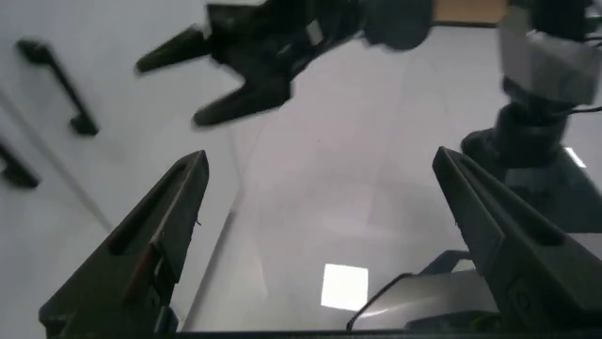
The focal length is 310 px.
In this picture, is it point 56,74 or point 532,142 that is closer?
point 56,74

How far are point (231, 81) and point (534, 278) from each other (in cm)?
72.4

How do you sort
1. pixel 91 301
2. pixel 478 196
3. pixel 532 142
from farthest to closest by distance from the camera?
pixel 532 142 → pixel 478 196 → pixel 91 301

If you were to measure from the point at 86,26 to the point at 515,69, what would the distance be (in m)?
0.527

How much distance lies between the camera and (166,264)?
0.280ft

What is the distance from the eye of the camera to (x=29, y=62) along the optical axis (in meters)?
0.278

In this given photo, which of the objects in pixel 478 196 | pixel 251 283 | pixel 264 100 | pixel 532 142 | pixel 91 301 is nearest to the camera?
pixel 91 301

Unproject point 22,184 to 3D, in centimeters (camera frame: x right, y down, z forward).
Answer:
(-25.6, 1.0, 27.8)

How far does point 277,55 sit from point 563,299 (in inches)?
9.43

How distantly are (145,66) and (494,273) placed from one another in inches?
11.15

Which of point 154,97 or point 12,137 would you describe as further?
point 154,97

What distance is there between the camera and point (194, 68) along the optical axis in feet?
1.932

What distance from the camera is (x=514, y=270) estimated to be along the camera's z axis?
3.13 inches

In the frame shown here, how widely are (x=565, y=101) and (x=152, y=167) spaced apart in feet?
1.942

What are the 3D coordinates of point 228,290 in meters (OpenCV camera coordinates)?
(-0.185, 0.302, 0.785)

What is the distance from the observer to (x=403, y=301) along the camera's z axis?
0.532 metres

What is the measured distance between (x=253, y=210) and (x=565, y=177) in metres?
0.732

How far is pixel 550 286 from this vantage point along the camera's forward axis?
6.8cm

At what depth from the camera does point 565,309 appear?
2.53 inches

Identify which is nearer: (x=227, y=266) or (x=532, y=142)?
(x=532, y=142)

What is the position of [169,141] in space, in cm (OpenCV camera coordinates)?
(-22.6, -5.5, 53.2)

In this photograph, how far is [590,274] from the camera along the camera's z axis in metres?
0.067

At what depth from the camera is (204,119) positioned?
22.8 centimetres
